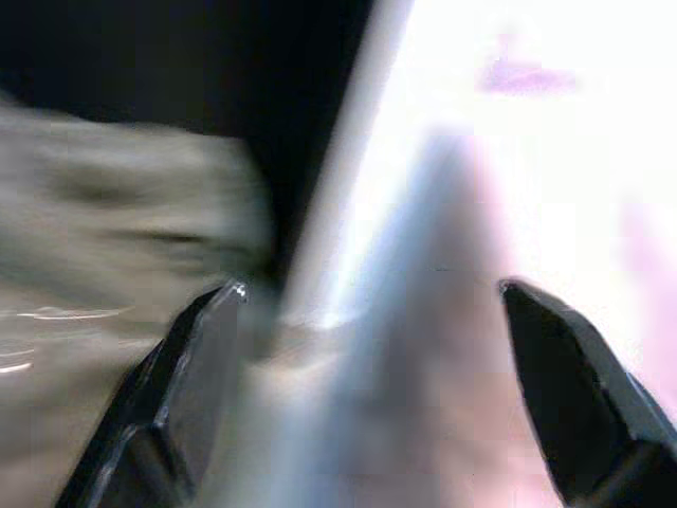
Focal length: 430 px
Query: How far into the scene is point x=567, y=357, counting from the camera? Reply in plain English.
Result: Roughly 82 mm.
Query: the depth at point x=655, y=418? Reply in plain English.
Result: 68 mm.
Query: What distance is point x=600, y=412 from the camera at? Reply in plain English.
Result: 71 mm from the camera.
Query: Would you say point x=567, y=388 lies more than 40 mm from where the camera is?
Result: Yes
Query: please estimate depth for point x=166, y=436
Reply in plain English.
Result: The camera is 68 mm from point x=166, y=436.
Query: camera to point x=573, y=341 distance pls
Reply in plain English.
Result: Depth: 81 mm.
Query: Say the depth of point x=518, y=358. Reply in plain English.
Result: I'd estimate 105 mm.
